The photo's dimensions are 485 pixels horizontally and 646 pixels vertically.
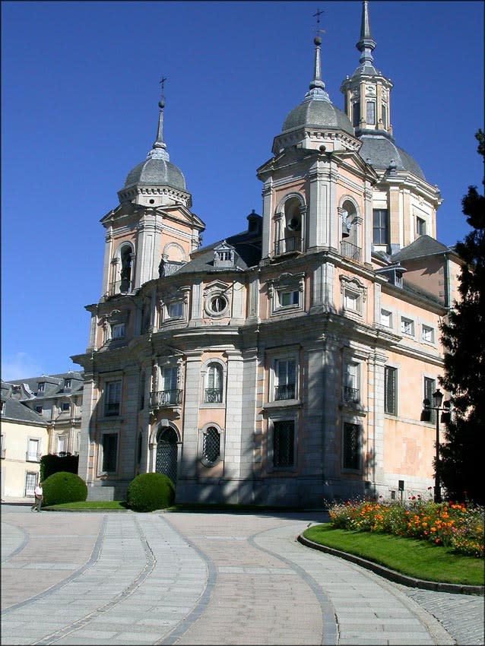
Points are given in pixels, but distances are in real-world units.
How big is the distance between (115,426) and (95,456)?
2460 millimetres

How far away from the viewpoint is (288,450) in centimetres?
4016

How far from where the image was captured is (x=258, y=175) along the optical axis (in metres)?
45.9

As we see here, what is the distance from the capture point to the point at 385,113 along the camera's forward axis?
2537 inches

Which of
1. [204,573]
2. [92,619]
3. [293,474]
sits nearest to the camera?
[92,619]

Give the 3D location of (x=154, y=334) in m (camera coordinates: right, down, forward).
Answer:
(-4.96, 0.62, 45.22)

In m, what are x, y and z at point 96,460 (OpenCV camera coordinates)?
(-9.14, 8.67, 50.25)

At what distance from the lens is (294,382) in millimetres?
40625

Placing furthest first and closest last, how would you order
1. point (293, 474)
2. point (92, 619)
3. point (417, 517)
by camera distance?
point (293, 474), point (417, 517), point (92, 619)

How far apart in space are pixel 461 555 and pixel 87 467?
3685 cm

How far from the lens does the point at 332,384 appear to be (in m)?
39.4

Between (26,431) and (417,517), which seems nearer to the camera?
(417,517)

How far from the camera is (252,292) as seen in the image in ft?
143

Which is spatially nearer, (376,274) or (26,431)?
(376,274)

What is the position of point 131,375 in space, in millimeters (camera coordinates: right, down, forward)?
(-6922, 3284, 49719)

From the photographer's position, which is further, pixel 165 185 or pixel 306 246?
pixel 165 185

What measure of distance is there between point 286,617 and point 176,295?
34.1 meters

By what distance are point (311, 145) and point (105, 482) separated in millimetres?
23565

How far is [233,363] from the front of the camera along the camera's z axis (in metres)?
42.7

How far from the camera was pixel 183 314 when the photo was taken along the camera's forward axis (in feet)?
147

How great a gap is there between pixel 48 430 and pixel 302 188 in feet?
142

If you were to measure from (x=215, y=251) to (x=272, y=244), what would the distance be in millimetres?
3367

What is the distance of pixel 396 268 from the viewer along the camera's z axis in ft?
156
